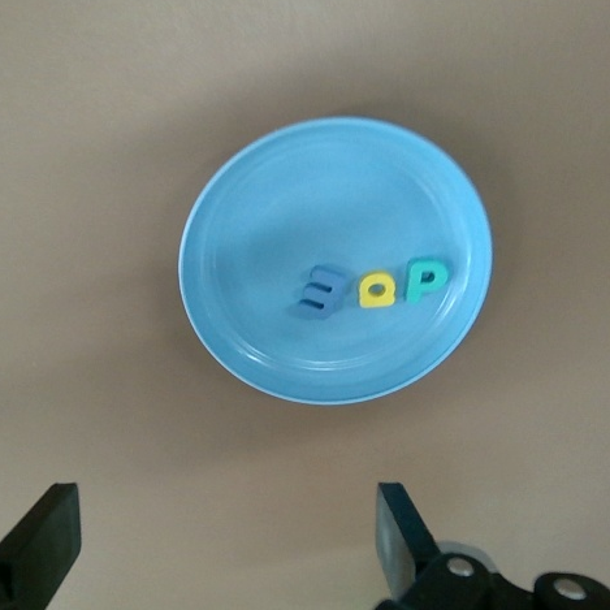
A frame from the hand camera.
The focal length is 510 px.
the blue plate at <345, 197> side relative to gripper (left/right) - right
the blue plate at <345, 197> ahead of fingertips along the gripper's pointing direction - 16.3 cm
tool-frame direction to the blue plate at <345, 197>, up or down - up
